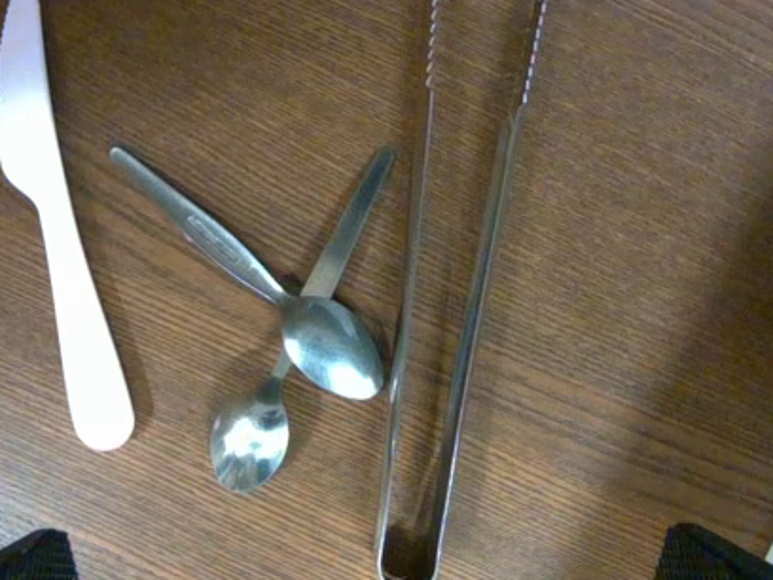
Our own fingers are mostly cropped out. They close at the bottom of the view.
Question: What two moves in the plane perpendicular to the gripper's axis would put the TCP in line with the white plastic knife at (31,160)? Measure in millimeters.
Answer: Left: 125mm / up: 34mm.

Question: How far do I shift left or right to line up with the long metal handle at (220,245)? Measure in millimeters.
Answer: Left: 55mm.

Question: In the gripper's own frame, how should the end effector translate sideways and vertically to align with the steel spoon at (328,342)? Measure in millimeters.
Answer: Left: 14mm / down: 24mm.

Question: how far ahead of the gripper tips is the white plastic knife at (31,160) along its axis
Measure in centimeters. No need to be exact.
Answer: Around 16cm.

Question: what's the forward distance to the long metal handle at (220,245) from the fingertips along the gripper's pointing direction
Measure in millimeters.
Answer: Around 151mm.

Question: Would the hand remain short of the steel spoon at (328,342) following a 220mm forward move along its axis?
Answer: No.

